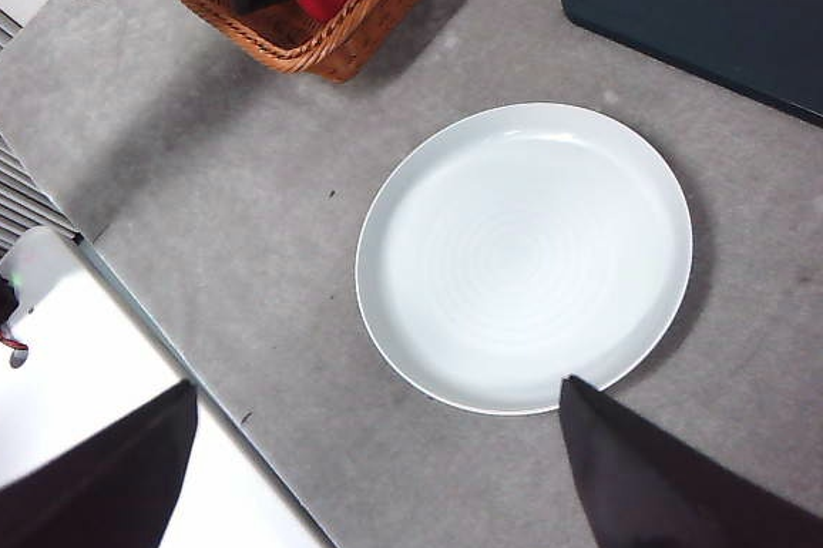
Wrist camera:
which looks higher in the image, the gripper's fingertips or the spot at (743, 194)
In the image, the spot at (743, 194) appears higher than the gripper's fingertips.
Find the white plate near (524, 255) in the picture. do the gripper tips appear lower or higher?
In the picture, the gripper tips appear lower than the white plate near (524, 255).
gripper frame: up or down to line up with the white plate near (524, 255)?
It's down in the gripper's frame.
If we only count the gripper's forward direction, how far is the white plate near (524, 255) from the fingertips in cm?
That'd be 23.4 cm.
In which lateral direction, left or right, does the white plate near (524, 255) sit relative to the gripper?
Right!
